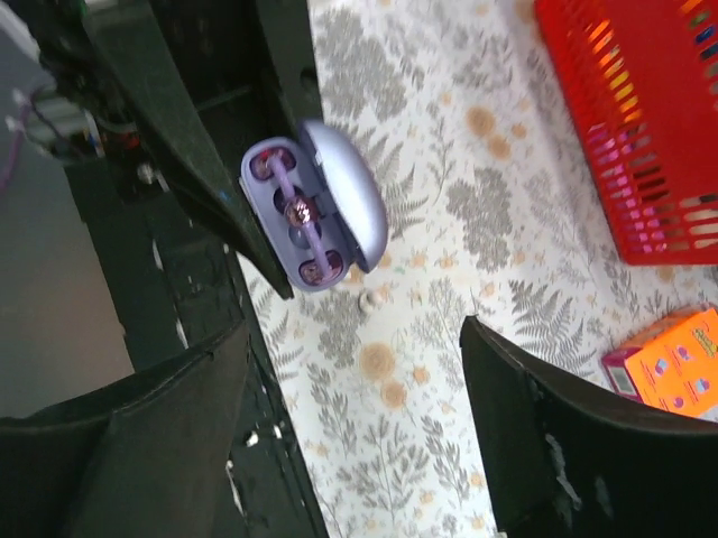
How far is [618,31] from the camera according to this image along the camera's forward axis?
0.467 metres

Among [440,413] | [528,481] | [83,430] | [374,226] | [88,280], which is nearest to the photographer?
[83,430]

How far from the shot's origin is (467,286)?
1.732 feet

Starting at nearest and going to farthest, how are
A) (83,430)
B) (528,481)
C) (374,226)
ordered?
(83,430) < (528,481) < (374,226)

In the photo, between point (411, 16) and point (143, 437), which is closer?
point (143, 437)

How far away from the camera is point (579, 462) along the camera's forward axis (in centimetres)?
7.2

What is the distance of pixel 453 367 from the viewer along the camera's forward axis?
0.513 metres

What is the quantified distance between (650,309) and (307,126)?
23.07 inches

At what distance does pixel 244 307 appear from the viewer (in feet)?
1.570

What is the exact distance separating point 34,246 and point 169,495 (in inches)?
18.26

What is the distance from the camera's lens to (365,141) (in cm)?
52.4

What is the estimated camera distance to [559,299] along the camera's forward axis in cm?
55.0

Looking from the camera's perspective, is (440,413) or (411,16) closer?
(440,413)

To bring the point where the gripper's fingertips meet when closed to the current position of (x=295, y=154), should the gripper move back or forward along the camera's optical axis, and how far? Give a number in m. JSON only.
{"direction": "forward", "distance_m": 0.026}

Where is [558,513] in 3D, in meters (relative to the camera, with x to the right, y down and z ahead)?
(0.037, 0.044, 0.080)

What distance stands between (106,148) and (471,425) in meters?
0.506

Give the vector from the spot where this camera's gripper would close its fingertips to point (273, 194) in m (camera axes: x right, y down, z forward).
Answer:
(-0.033, -0.051, 0.025)

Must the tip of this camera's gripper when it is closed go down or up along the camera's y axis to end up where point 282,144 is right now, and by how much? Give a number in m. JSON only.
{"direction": "up", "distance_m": 0.071}

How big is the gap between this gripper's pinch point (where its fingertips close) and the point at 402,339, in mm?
363

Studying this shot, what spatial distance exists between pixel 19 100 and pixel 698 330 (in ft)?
2.676

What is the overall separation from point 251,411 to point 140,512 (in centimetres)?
41.0

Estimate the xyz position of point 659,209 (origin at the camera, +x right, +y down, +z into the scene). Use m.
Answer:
(0.341, -0.074, 0.496)

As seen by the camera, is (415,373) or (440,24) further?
(440,24)

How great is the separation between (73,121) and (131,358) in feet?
0.853

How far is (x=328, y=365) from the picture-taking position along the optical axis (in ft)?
1.591

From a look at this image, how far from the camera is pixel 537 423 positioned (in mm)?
89

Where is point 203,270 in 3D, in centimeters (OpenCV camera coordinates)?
(-16.8, -0.3, 47.4)
